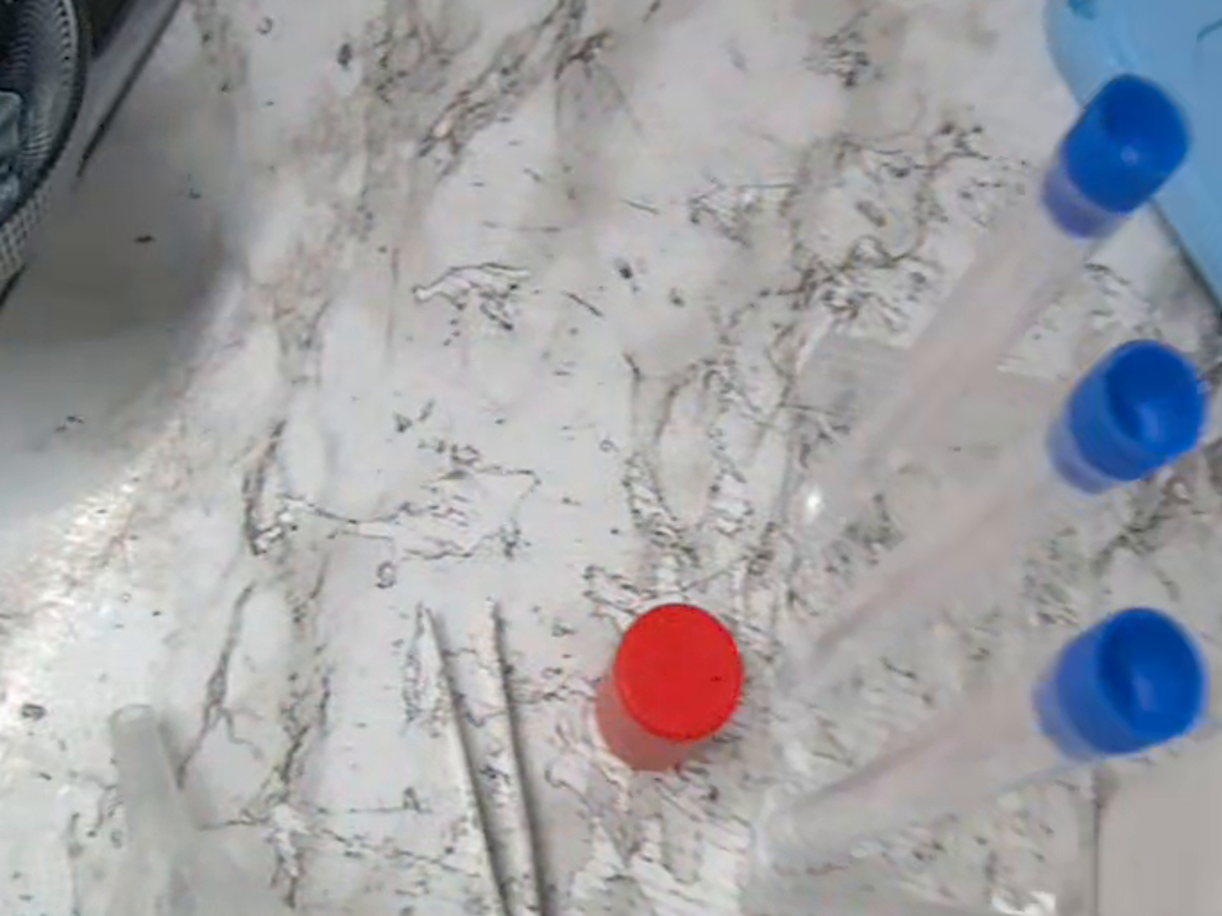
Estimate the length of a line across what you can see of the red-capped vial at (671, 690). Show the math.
Real size ≈ 2.8 cm
Endpoints: (612, 661), (729, 719)
Size in the image = √((729 - 612)² + (719 - 661)²) = 131 px
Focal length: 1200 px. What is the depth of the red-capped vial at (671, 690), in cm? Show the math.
Distance = focal length × real size / size in the image = 1200 × 2.8 / 131 = 25.6 cm
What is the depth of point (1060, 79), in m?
0.394
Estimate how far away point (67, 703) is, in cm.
26.9
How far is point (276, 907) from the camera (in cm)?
26.6
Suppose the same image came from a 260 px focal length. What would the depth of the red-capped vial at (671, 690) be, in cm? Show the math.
Distance = focal length × real size / size in the image = 260 × 2.8 / 131 = 5.6 cm
